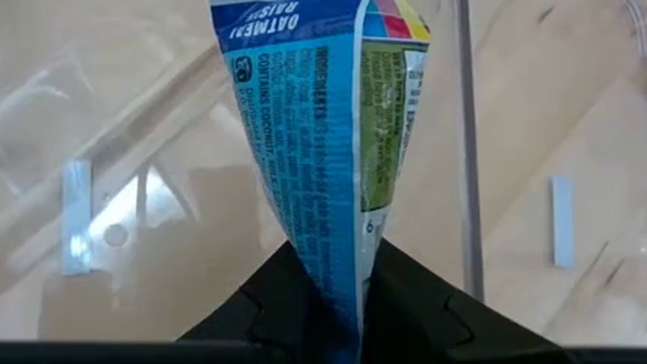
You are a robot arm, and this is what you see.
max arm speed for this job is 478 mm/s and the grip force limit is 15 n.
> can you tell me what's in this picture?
a snack wrapper is hanging in front of a black gripper, with clear plastic and a light wooden surface behind it.
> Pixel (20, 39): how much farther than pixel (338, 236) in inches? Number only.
3.4
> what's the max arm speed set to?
the max arm speed is 478 mm/s.
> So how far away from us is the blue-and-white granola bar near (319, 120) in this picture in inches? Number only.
2.8
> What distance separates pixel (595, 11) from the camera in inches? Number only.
9.5
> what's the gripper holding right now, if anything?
a blue oatmeal raisin snack wrapper
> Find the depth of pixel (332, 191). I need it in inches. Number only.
2.9
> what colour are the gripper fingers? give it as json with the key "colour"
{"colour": "black"}
